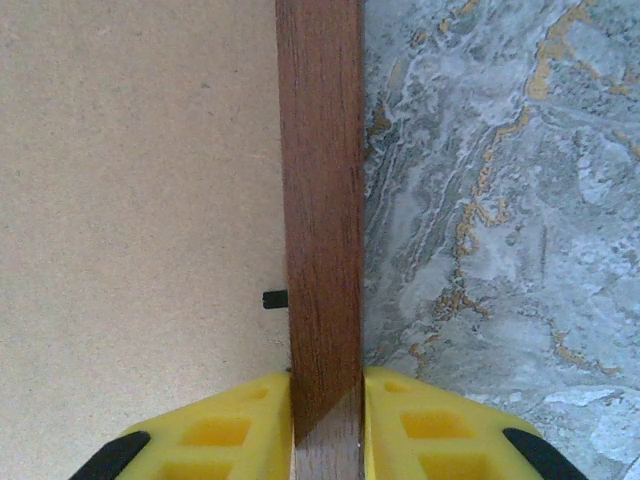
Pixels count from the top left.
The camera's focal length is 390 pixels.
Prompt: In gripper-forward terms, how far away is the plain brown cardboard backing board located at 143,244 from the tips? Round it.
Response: Along the gripper's pointing direction, the plain brown cardboard backing board located at 143,244 lies ahead of the fingertips by 2 centimeters.

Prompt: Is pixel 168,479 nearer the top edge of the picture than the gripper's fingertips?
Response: No.

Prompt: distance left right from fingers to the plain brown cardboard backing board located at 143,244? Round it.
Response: The arm's lateral step to align the jaws with the plain brown cardboard backing board located at 143,244 is 5 centimeters to the left.

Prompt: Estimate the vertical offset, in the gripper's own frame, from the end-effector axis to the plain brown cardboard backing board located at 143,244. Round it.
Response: Viewed through the wrist-mounted camera, the plain brown cardboard backing board located at 143,244 is displaced vertically from the gripper's boresight by 3 centimeters up.

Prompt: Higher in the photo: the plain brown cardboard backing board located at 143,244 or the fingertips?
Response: The plain brown cardboard backing board located at 143,244 is higher in the photo.

